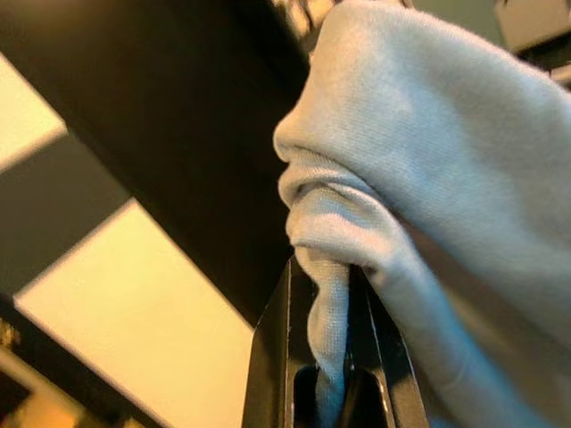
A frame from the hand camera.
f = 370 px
What's the camera's distance to the spot at (543, 277)? Roughly is fine. About 78 mm.
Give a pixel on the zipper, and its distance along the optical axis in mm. No zipper in this image.
Work out how far the garment at (357, 223) is from the camera's viewpoint. Roughly is fine. About 71 mm.
Checking: how far is the spot at (500, 84) from my camera right now? Roughly is fine. About 74 mm.
